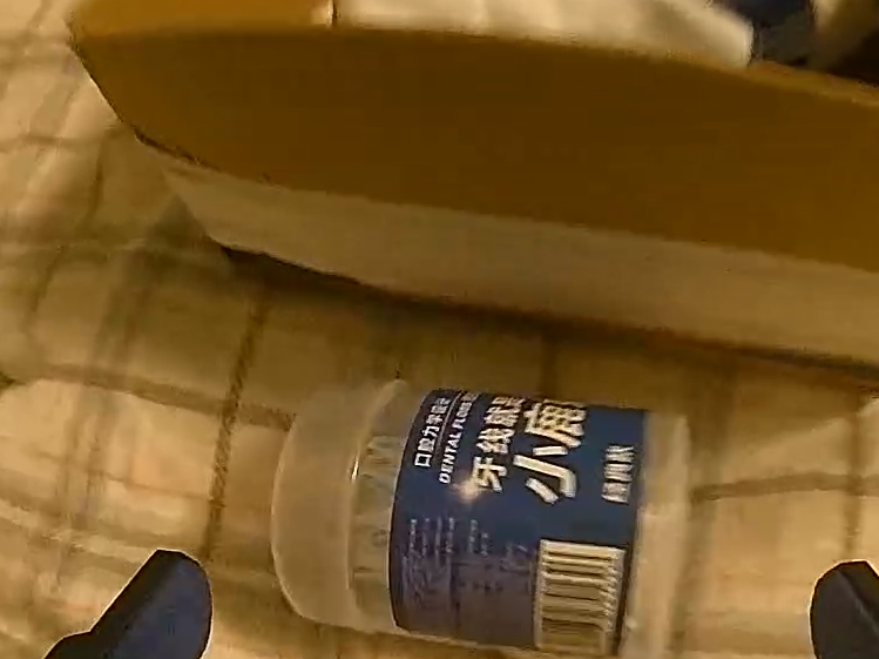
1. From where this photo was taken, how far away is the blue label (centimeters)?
14.0 centimeters.
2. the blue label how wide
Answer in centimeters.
4.8 centimeters.
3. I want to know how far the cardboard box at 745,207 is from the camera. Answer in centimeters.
12.8 centimeters.
